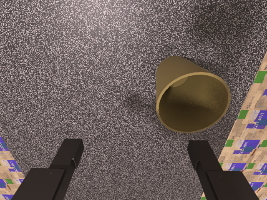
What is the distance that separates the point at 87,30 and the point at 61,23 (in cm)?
4.0

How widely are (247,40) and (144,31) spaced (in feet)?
0.57

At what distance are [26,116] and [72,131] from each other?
10.3 centimetres

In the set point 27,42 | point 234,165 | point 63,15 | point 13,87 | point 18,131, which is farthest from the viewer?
point 234,165

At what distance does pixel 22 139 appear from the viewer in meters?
0.38

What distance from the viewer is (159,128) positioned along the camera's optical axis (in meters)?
0.36

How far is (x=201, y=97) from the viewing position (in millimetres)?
243

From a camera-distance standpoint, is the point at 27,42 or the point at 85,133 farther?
the point at 85,133

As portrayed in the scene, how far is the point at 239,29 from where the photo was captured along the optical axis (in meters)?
0.25

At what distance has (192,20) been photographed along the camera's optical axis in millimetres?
245

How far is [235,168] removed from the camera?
6.009ft

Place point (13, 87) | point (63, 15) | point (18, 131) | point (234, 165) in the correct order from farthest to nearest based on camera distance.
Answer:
point (234, 165) > point (18, 131) > point (13, 87) > point (63, 15)

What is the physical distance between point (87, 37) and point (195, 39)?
18.0 cm

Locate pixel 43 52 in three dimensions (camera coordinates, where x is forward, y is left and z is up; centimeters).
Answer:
(27.2, 15.6, 8.4)

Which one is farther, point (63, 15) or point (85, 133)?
point (85, 133)

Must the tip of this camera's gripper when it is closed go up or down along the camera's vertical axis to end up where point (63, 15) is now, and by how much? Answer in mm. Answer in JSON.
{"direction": "up", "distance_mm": 168}

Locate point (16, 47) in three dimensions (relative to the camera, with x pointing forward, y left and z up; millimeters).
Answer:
(268, 199, 90)

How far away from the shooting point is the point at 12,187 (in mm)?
2066

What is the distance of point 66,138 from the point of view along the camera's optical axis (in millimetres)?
379

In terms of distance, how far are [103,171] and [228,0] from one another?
46.6cm

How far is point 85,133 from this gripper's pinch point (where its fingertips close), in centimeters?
26.7

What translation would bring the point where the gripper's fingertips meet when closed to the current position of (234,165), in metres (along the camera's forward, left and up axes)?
(1.667, -1.160, -0.712)

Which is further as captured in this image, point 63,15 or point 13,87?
point 13,87

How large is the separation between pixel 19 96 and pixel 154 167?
368mm

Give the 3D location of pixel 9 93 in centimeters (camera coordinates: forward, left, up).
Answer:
(31.5, 25.0, 1.4)

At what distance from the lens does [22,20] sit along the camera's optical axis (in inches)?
9.70

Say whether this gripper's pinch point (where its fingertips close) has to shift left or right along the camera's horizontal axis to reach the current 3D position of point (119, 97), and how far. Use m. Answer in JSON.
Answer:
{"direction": "left", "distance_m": 0.031}
